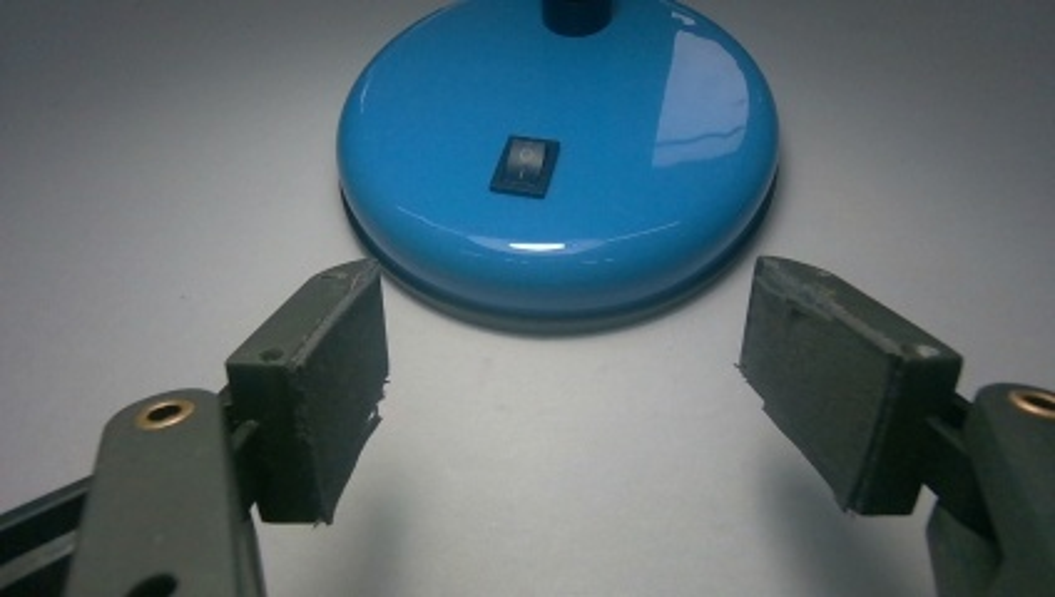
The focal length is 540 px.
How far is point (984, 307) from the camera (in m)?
0.149
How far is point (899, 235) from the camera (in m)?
0.163
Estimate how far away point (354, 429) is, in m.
0.085
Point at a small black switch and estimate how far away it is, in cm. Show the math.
Position in the image: (528, 155)
Edge pixels: (500, 159), (550, 173)
Apparent span = √((550 - 500)² + (173 - 159)²) = 52 px
True span ≈ 1.5 cm
Distance = focal length · true span / apparent span = 540 · 1.5 / 52 = 15.6 cm
